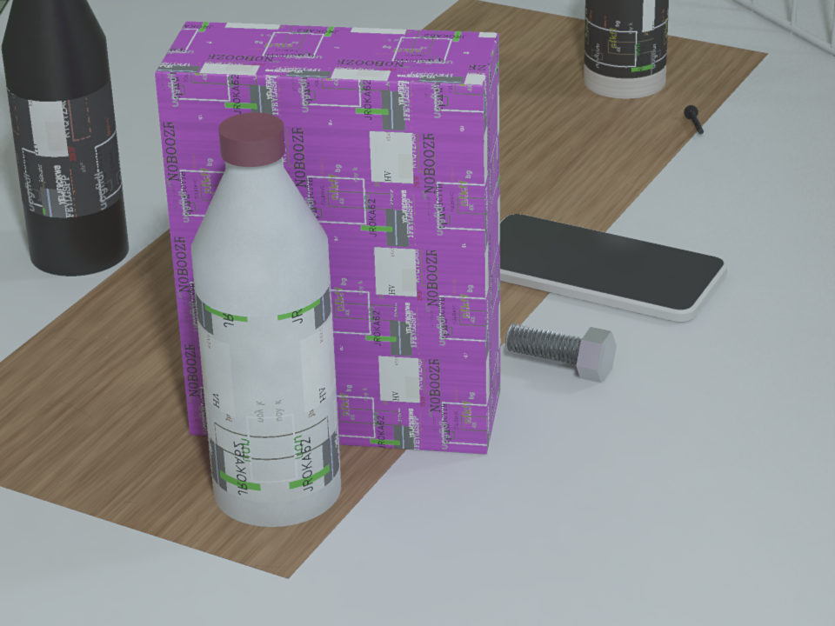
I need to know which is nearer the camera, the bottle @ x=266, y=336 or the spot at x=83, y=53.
The bottle @ x=266, y=336 is closest.

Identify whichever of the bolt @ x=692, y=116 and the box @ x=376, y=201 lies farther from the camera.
Farther: the bolt

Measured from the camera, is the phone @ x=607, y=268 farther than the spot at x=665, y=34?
No

